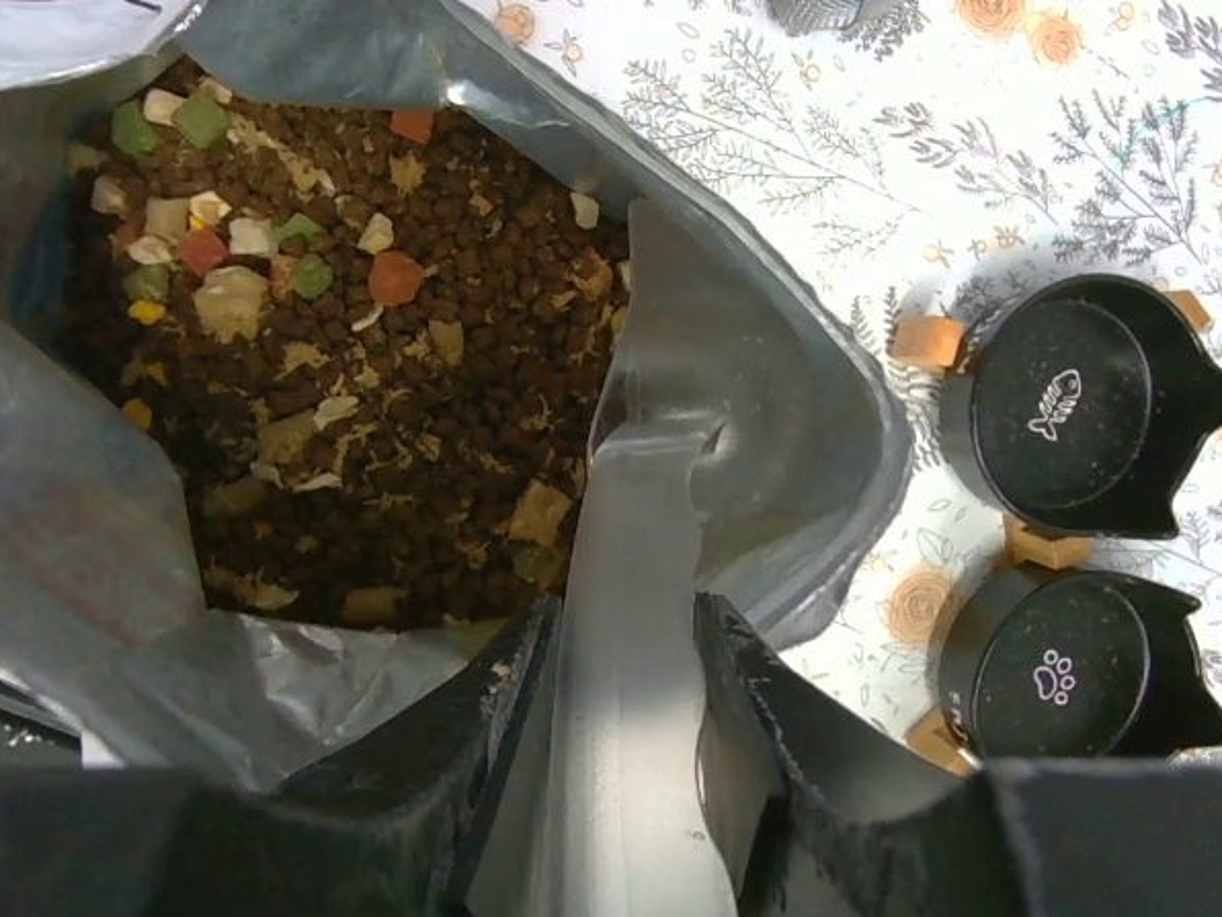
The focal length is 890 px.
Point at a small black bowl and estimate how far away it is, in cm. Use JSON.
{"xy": [1087, 401], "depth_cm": 45.5}
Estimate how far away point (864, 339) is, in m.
0.46
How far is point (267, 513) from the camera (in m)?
0.29
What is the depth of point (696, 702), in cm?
13.6
